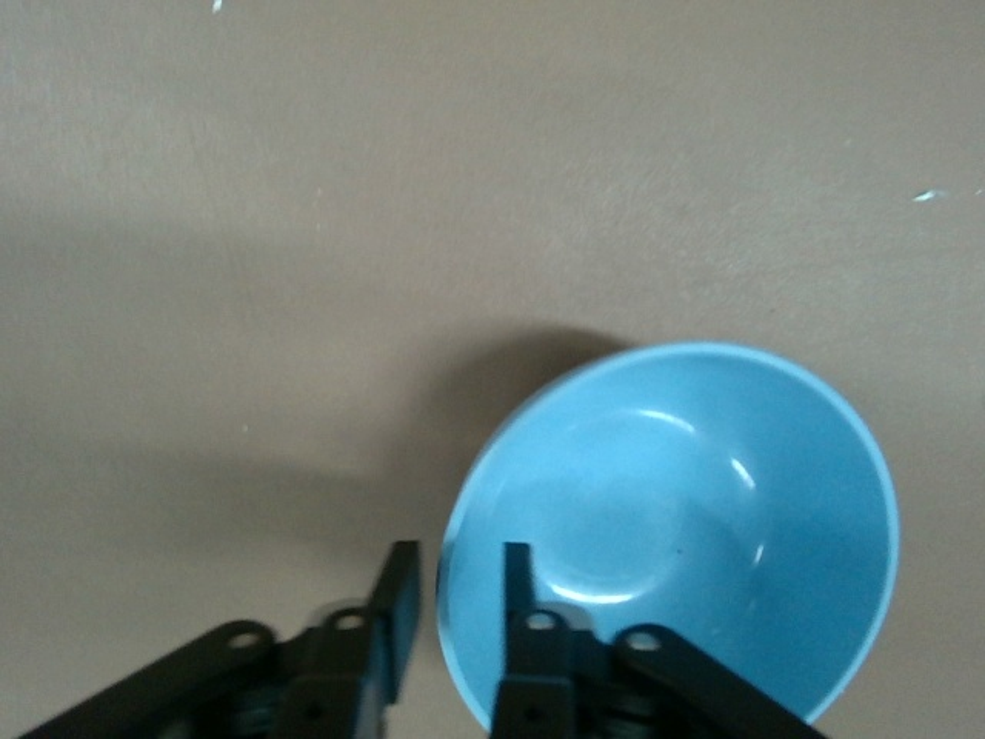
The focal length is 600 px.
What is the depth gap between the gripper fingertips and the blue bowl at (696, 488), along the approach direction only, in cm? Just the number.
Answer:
3.7
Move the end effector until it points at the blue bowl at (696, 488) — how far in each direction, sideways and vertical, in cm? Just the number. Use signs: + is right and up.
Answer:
7.7, 2.1
